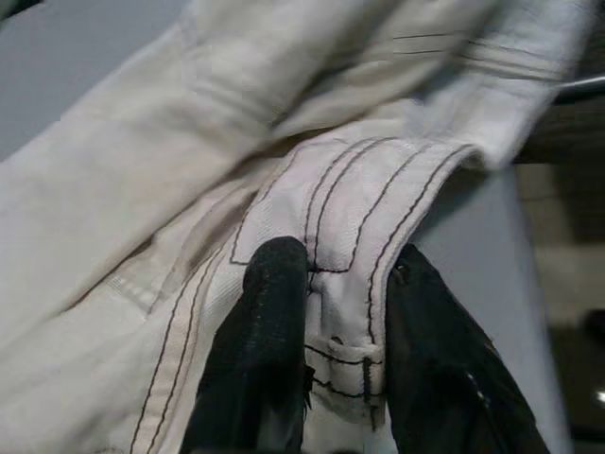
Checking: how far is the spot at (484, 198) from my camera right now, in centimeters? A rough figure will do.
roughly 15 centimeters
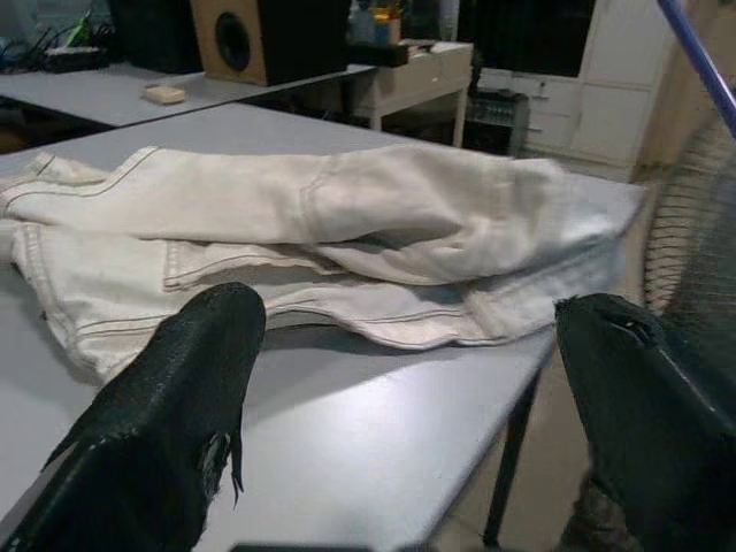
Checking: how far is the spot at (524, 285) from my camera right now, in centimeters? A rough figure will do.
roughly 29 centimeters
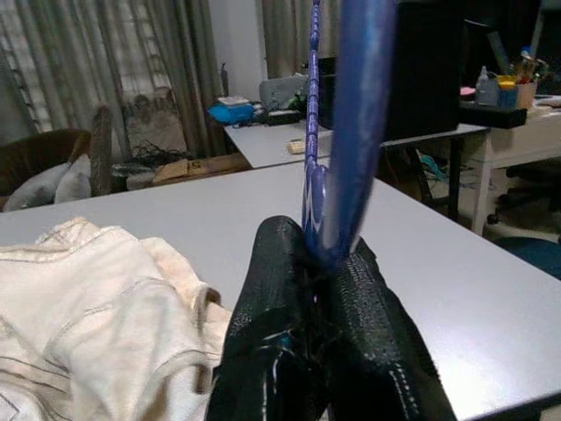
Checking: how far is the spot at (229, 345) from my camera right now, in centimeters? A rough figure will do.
roughly 6 centimeters
